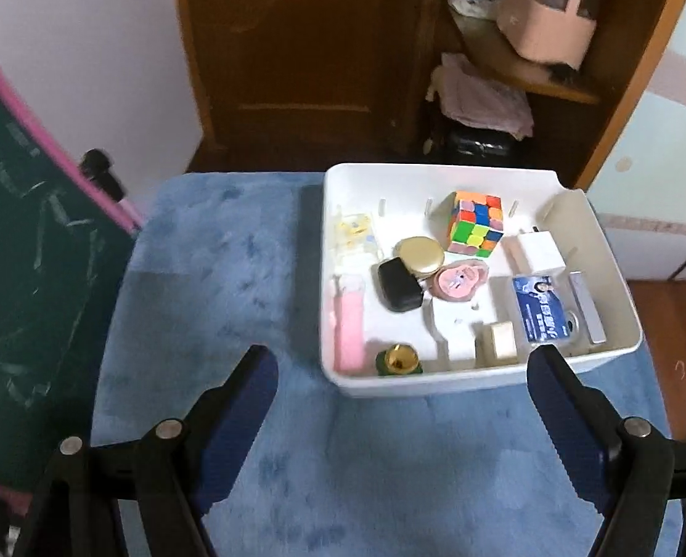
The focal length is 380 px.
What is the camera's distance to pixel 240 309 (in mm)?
408

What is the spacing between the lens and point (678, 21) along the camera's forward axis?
36.4 cm

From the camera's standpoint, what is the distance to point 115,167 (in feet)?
3.01

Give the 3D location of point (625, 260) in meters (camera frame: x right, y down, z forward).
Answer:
(0.979, -0.047, 1.055)

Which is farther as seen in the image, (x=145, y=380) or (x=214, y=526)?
(x=145, y=380)

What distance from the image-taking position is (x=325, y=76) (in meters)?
1.23

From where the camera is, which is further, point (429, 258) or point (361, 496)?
point (429, 258)

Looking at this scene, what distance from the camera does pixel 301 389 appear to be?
1.191ft

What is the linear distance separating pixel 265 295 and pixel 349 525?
0.26 metres

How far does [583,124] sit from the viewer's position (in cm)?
69.5

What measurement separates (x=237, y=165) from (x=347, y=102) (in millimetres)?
519

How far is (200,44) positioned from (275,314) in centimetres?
122.0

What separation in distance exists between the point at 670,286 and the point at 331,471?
1.61m

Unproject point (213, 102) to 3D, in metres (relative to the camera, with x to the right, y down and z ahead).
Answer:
(-0.541, -0.684, 1.343)

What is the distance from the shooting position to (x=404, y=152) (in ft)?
4.86

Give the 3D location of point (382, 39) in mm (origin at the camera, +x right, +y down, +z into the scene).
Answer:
(108, -797, 1083)

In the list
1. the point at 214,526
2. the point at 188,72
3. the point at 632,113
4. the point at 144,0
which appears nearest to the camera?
the point at 214,526

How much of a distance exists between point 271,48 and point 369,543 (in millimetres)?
1376

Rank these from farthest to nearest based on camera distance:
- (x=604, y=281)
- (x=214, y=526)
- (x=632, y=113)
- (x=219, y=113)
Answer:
(x=219, y=113), (x=632, y=113), (x=604, y=281), (x=214, y=526)

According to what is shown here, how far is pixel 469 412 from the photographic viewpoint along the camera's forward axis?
0.34 meters

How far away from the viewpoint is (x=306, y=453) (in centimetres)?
32.9

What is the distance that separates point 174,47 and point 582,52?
4.119ft

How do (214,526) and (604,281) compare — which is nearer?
(214,526)
